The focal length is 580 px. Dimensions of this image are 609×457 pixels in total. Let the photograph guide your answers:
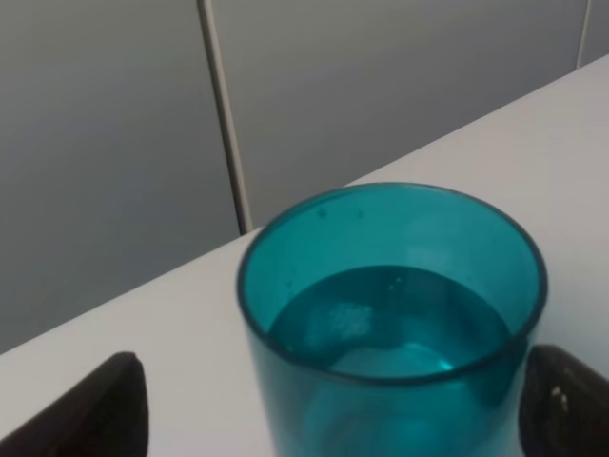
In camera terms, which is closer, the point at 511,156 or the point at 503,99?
the point at 511,156

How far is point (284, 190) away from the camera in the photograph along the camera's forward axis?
503 mm

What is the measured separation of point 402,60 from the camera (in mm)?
500

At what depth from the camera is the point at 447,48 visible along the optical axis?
0.52 metres

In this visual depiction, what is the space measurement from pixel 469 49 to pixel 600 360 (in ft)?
1.23

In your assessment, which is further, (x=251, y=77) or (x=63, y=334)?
(x=251, y=77)

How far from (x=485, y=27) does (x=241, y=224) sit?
0.928 feet

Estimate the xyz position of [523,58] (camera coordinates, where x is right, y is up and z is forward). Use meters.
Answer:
(0.215, 0.162, 0.569)

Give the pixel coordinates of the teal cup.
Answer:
(390, 314)

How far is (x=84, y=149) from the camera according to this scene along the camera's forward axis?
38.3 cm

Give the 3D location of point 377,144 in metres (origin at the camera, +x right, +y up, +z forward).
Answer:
(0.068, 0.075, 0.533)

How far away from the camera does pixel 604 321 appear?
241mm

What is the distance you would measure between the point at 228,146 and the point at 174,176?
5.2cm

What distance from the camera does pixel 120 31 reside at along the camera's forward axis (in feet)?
1.19

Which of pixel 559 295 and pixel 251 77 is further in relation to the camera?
pixel 251 77

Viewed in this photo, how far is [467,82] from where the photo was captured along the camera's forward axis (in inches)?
21.67

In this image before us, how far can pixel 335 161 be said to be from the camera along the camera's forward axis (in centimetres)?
51.7

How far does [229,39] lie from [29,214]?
0.18 metres
